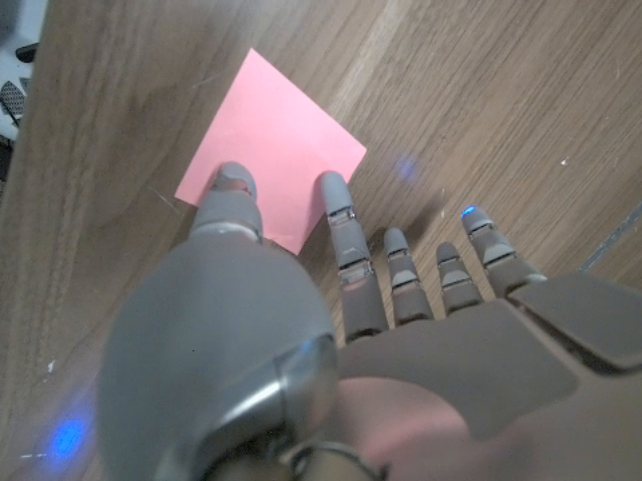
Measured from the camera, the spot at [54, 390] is 0.201 m away.
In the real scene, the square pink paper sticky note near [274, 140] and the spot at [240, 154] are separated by 0.019 m, point to point.
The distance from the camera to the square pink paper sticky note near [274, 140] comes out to 0.163 m.
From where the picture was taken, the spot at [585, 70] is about 0.194 m away.
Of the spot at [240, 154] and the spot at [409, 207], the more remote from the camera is the spot at [409, 207].
